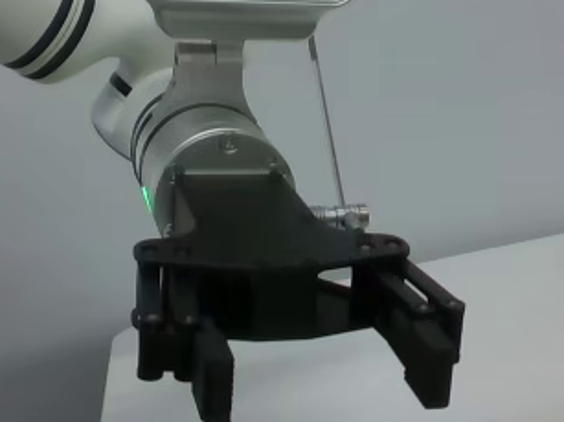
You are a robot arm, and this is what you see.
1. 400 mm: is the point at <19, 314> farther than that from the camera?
yes
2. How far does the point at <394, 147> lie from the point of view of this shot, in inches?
Maybe 34.2 in.
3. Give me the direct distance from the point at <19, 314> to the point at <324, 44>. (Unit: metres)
Just about 0.310 m.
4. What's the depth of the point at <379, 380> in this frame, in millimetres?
651 mm.
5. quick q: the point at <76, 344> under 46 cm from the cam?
no
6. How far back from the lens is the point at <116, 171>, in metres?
I'd say 0.844 m.
